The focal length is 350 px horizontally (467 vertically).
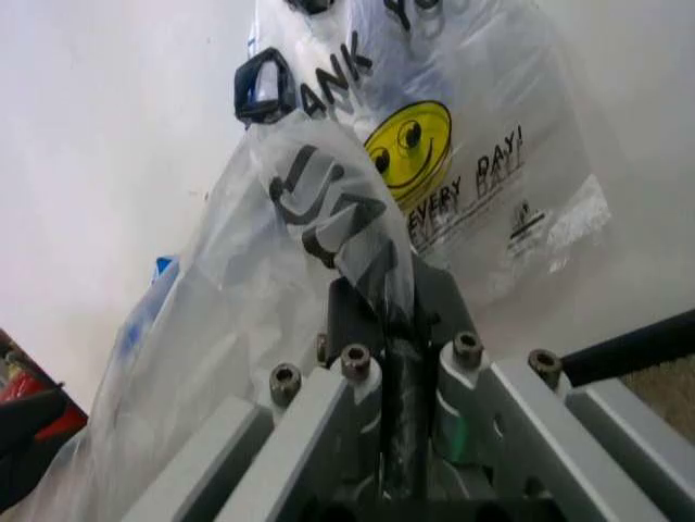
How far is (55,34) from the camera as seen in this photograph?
16.17 inches

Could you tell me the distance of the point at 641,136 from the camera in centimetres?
35.3

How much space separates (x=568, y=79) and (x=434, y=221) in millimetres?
162

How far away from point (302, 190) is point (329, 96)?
0.254 metres

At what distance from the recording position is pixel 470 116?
13.29 inches

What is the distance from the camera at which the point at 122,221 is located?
510mm

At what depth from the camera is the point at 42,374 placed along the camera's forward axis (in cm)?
72.4

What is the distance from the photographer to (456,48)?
32.3 centimetres

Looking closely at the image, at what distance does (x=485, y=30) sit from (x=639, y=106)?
167 millimetres

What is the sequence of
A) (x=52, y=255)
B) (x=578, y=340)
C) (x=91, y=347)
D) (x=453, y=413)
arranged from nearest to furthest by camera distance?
(x=453, y=413)
(x=578, y=340)
(x=52, y=255)
(x=91, y=347)

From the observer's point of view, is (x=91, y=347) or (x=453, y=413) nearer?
(x=453, y=413)

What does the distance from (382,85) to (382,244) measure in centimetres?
26.1

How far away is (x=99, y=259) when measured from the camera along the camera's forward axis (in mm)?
547

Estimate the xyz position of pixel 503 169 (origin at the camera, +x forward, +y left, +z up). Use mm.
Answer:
(356, -161, 72)

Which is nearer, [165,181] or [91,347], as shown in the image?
[165,181]

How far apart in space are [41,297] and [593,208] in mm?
825

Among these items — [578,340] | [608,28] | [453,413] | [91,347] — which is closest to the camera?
[453,413]

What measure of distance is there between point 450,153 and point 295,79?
0.533 ft

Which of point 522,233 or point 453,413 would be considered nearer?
point 453,413

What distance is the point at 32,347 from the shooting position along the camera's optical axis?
0.668 meters

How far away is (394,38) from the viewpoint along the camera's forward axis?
1.059 feet

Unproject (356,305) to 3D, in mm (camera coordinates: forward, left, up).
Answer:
(108, -4, -9)

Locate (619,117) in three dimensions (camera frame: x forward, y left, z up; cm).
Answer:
(35.0, -27.6, 11.0)
